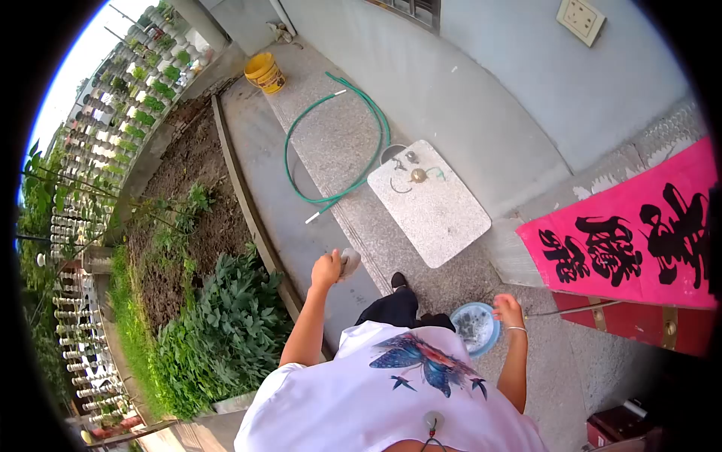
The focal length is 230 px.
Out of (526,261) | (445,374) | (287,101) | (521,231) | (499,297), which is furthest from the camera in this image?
(287,101)

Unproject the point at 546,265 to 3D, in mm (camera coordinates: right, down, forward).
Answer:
(703, 101, 729)

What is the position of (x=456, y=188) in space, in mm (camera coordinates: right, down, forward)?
(437, -262, 1104)

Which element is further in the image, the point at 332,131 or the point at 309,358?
the point at 332,131

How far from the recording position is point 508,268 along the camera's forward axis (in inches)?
45.17

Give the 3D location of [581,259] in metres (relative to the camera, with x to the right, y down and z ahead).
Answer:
(0.653, 0.061, 0.491)

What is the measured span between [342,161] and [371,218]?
0.472m

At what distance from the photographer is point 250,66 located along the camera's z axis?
4.842ft

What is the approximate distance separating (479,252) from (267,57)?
2339 millimetres

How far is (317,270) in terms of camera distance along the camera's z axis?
0.538 m

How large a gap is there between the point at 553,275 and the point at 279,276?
1.650 meters

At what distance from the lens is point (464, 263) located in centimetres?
137.9

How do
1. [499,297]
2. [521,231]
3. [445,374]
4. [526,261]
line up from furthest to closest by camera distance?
[526,261] → [521,231] → [499,297] → [445,374]

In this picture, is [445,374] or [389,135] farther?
[389,135]

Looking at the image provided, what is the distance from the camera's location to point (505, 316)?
18.87 inches

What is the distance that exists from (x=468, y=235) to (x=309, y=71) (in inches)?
82.69

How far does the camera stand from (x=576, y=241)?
48.6 centimetres

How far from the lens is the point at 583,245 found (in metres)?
0.457

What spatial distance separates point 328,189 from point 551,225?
1.365 m

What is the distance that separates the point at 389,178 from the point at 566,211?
87.2 centimetres

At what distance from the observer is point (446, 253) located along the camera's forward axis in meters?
1.096

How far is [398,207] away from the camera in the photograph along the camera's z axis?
117.6 centimetres

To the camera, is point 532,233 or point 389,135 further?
point 389,135
